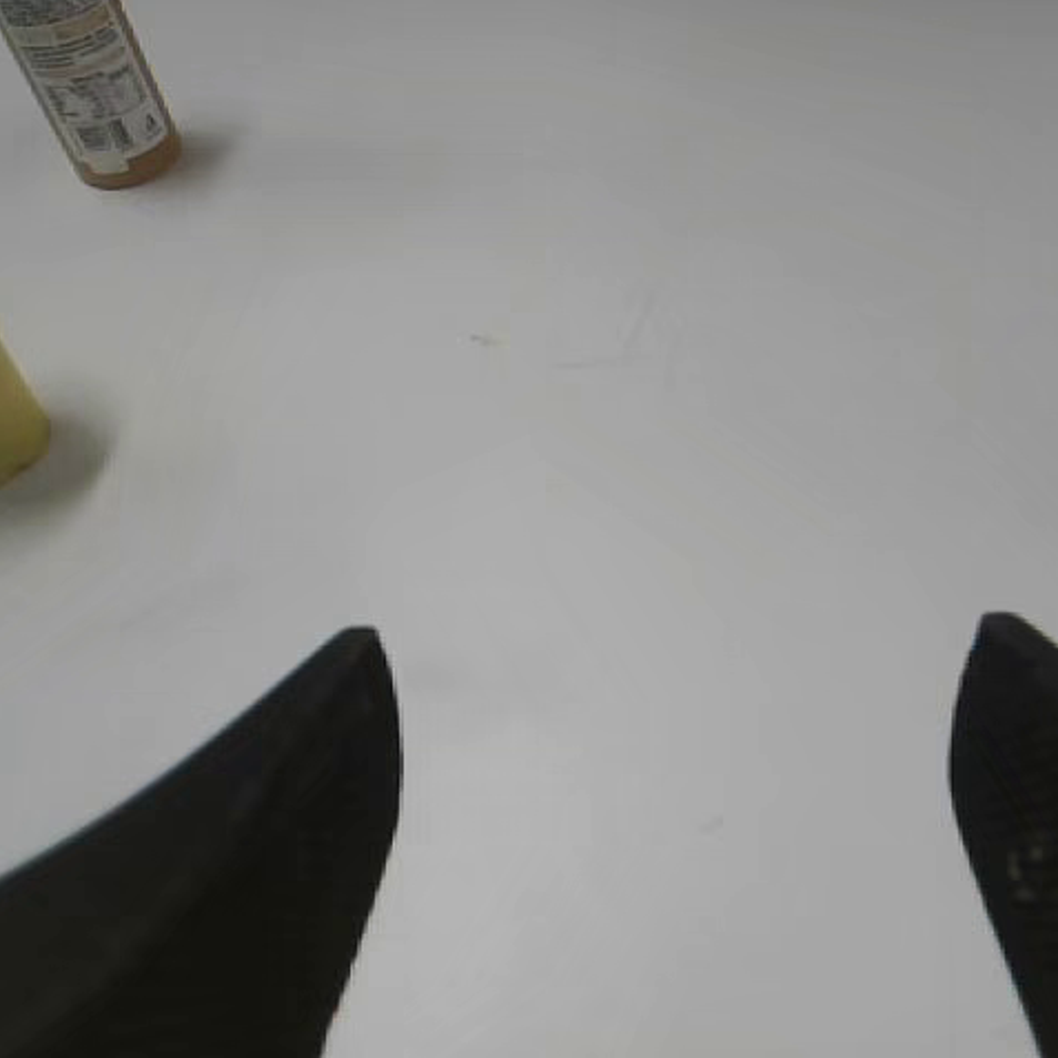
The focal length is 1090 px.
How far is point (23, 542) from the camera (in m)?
0.397
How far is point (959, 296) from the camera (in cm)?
46.0
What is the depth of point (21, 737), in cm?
35.1
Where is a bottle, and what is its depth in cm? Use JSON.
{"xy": [78, 54], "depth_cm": 46.7}
